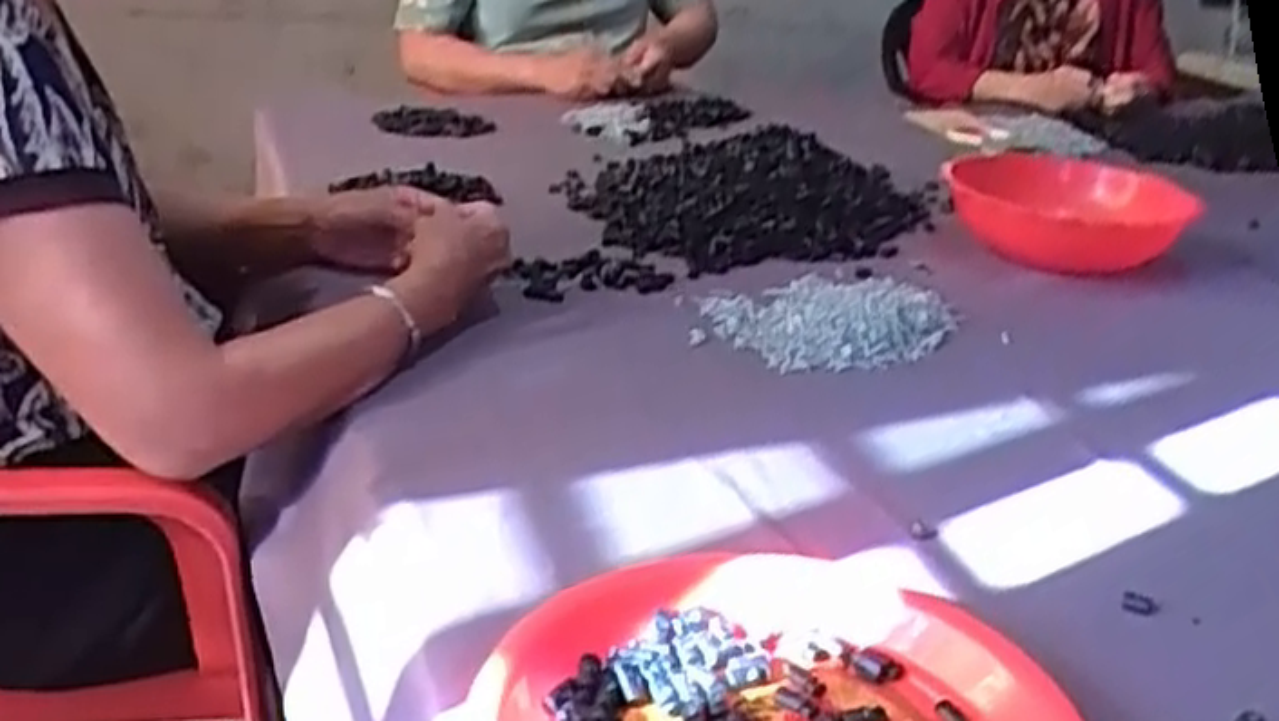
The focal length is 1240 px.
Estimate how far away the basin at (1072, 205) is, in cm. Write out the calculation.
Edge pixels: (941, 175), (1202, 213)
Real span ~ 26.2 cm
Span in the image = sqrt((1202 - 941)**2 + (213 - 175)**2) = 264 px
Depth = focal length * real span / span in the image = 1240 * 26.2 / 264 = 123.1 cm
